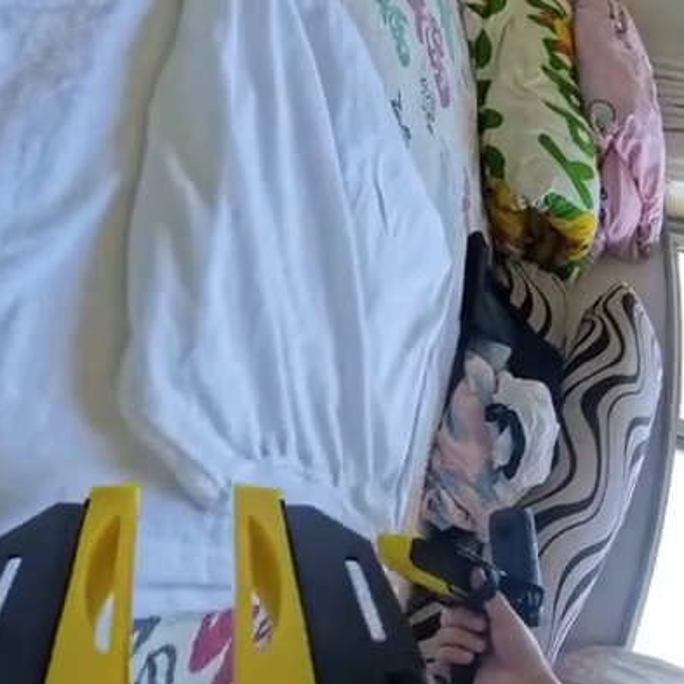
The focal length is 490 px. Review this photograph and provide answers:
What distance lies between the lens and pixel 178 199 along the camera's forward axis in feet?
0.554

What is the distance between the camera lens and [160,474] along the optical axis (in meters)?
0.174

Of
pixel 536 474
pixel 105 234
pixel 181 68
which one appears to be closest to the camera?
pixel 105 234

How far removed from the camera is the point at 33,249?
12.2 centimetres

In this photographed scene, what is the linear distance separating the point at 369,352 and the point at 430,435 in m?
0.313

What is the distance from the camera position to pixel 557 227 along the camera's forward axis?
40.74 inches

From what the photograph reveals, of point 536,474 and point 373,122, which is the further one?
point 536,474

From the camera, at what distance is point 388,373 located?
15.86 inches

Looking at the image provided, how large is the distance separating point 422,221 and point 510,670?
412 millimetres

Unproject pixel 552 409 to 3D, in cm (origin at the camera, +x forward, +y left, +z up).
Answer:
(75.1, -33.2, -8.8)

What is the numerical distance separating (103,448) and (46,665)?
0.103 m

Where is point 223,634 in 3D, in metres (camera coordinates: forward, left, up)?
(0.220, 0.056, -0.152)

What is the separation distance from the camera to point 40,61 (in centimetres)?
12.3

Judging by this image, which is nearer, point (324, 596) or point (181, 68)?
point (324, 596)

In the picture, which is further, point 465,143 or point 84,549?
point 465,143

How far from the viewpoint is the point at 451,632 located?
0.374 meters

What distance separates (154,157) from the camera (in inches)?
6.45

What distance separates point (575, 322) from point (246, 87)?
1.124 metres

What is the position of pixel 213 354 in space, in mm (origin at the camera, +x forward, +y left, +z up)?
(190, 50, -4)

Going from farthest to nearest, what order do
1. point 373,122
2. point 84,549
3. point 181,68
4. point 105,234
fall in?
point 373,122
point 181,68
point 105,234
point 84,549

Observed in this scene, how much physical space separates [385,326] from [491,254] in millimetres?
828

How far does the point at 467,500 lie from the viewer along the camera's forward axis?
67.9 cm

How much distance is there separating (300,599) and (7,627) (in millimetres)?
53
